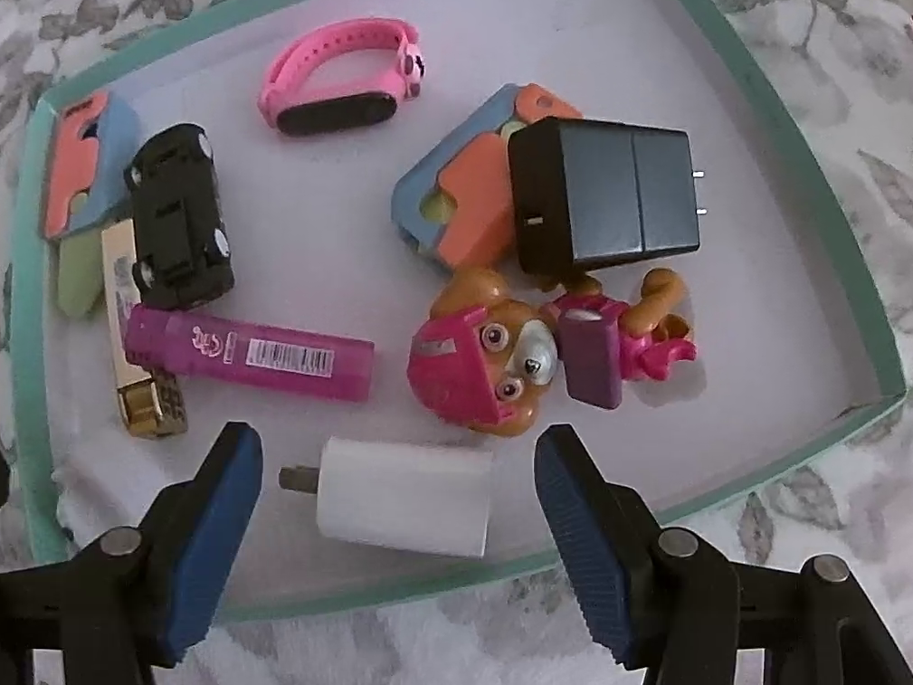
Query: What's the distance to the pink puppy toy at (506, 364) from the camera position?
Result: That's 14.2 cm.
Query: To grasp the magenta tube at (250, 355), what opening width is needed?
Result: roughly 2.0 cm
Query: Is the white charger at (406, 497) or is the teal-rimmed tray at (742, 68) the farther one from the camera?
Result: The teal-rimmed tray, I'd say.
Query: Who's closer to the camera, the black charger at (605, 196) or the black toy car at (182, 216)?
Result: The black charger, I think.
Query: How far away does the magenta tube at (250, 355) sit from the point where this was shot?
Result: Looks like 16.7 cm.
